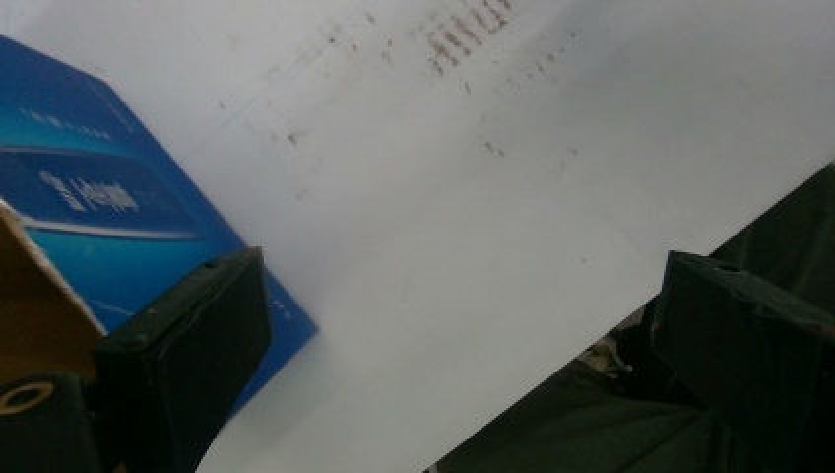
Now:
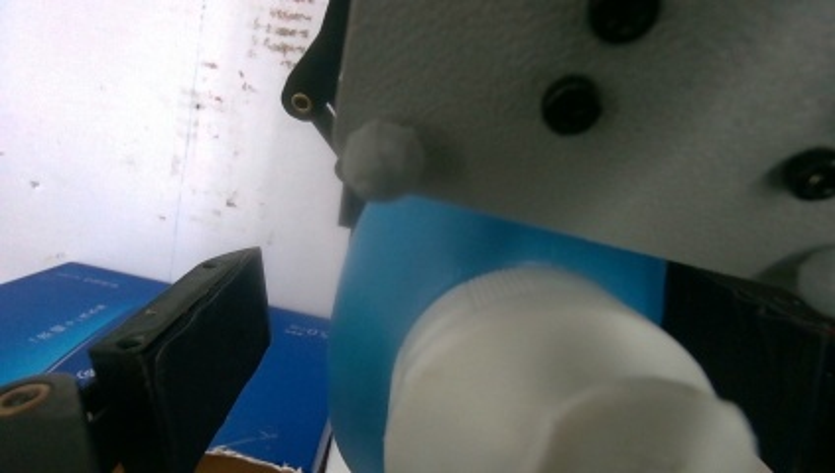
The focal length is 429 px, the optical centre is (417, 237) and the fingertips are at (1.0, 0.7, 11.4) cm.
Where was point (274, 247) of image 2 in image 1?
[301, 202]
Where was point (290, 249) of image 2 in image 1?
[313, 217]
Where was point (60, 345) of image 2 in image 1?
[47, 137]
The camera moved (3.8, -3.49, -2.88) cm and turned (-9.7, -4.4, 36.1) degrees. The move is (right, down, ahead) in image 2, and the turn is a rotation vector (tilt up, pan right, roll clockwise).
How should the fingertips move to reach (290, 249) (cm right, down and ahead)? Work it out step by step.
Same point in image 1: (313, 217)
Lens distortion: small
With the camera's turn undone = (313, 217) rotated by (9.7, 4.4, -36.1) degrees = (331, 204)
Shift in y = 204 - 249 = -45 px
Pixels from centre = 204 - 237 = -33 px
Depth = (focal length * move down - pixels from centre * move ahead) / shift = (429 * (-3.49) - (-33) * (-2.88)) / (-45) = (-1497.21 - 95.04) / (-45) = -1592.25 / (-45) = 35.4 cm
Right of the camera = (x - centre x) * depth / focal length = (290 - 417) * 35.4 / 429 = -10.5 cm
Down from the camera = (y - centre y) * depth / focal length = (249 - 237) * 35.4 / 429 = 1.0 cm
From the fingertips = (right, down, depth) - fingertips = (-10.5, 1.0, 35.4) - (1.0, 0.7, 11.4) = (-11.5, 0.3, 24.0) cm
Between the fingers? no
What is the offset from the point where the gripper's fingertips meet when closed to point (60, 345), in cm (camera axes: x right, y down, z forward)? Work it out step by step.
Same point in image 1: (47, 137)
Lens distortion: small
With the camera's turn undone = (47, 137) rotated by (9.7, 4.4, -36.1) degrees = (87, 291)
Shift in y = 291 - 345 = -54 px
Pixels from centre = 291 - 237 = 54 px
Depth = (focal length * move down - pixels from centre * move ahead) / shift = (429 * (-3.49) - 54 * (-2.88)) / (-54) = (-1497.21 - (-155.52)) / (-54) = -1341.69 / (-54) = 24.8 cm
Right of the camera ~ -20.9 cm
Down from the camera ~ 6.4 cm
From the fingertips = (right, down, depth) - fingertips = (-20.9, 6.4, 24.8) - (1.0, 0.7, 11.4) = (-21.9, 5.7, 13.4) cm
Between the fingers? no
